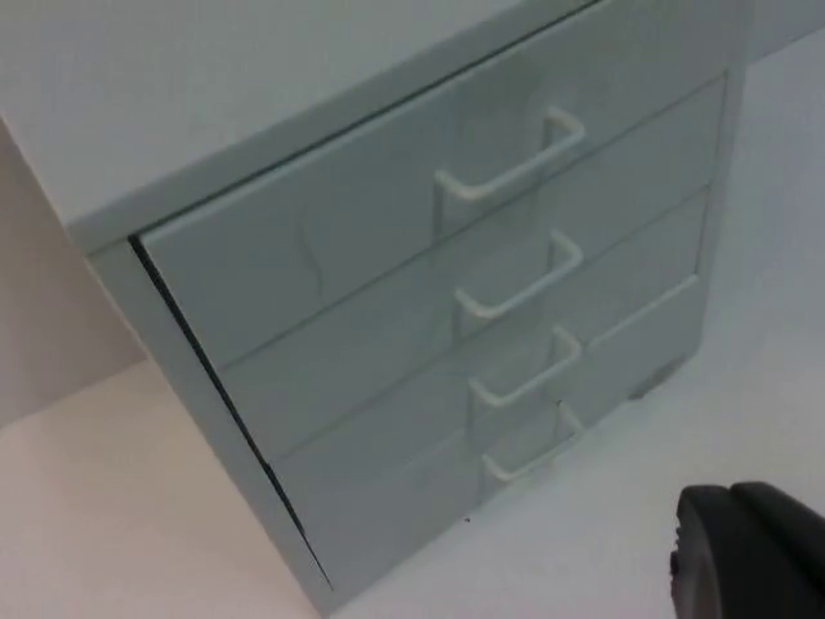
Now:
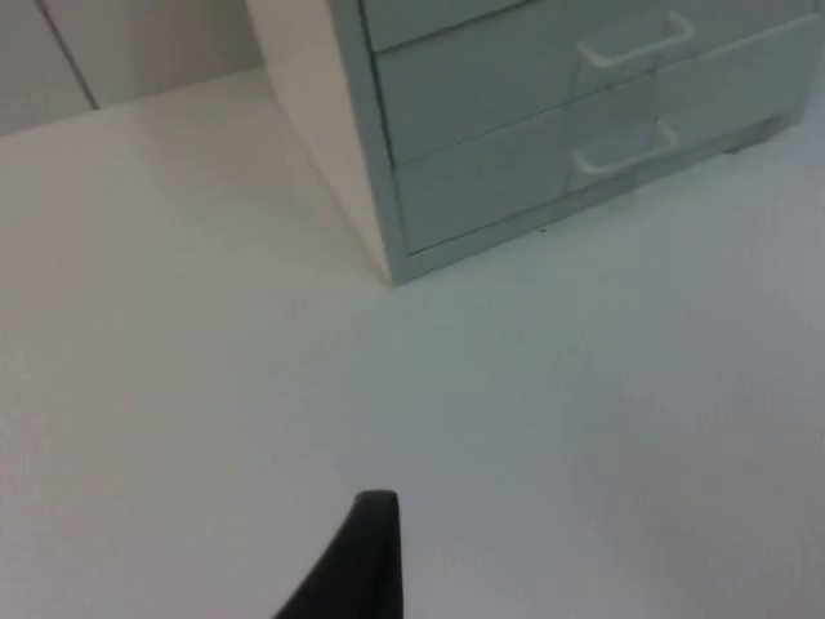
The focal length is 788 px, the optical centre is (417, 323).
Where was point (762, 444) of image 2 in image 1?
out of view
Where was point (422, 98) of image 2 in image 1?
[313, 480]
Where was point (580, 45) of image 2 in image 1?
[463, 384]
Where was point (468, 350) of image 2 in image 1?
out of view
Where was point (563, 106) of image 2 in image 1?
[459, 429]
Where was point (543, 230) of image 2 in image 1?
[464, 521]
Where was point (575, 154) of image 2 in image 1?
[480, 457]
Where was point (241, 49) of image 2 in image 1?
[129, 343]
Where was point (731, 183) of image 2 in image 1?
[638, 435]
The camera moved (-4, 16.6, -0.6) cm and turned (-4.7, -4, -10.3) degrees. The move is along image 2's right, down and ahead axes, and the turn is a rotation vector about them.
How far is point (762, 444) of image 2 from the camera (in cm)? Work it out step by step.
Same point in image 1: out of view, so can't triangulate
Depth by eye ≈ 43.6 cm
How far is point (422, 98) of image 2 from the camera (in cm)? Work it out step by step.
Same point in image 1: (313, 480)
Lens distortion: small
Without the rotation = (313, 480) rotated by (4.7, 4, 10.3) degrees = (349, 397)
Disparity in y = 397 - 98 = 299 px
Pixels from centre = 397 - 323 = 74 px
Depth = (focal length × move down - pixels from centre × move ahead) / disparity = (788 × 16.6 - 74 × (-0.6)) / 299 = (13080.8 - (-44.4)) / 299 = 13125.2 / 299 = 43.9 cm
